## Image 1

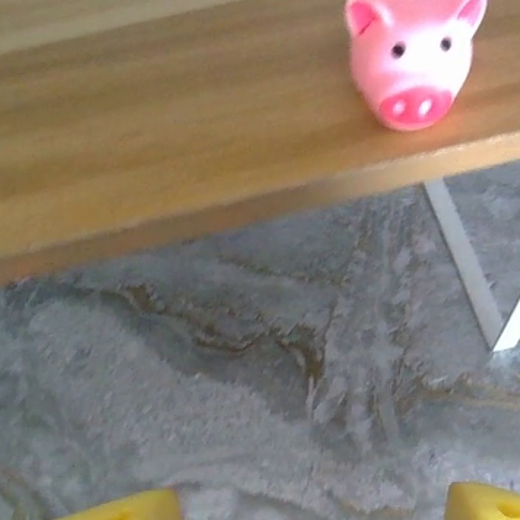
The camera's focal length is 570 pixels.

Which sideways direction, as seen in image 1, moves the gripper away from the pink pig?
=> Left.
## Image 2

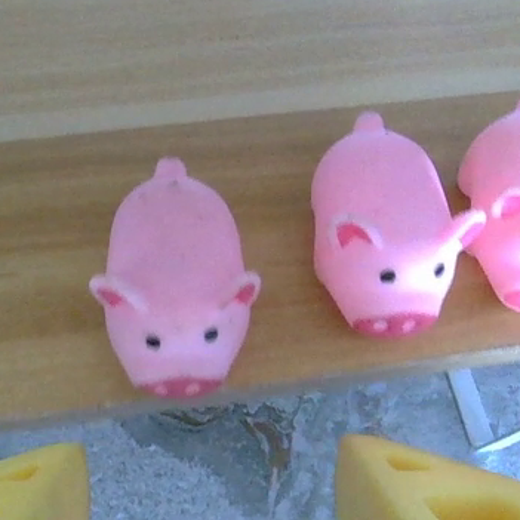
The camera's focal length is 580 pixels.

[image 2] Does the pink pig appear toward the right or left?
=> Right.
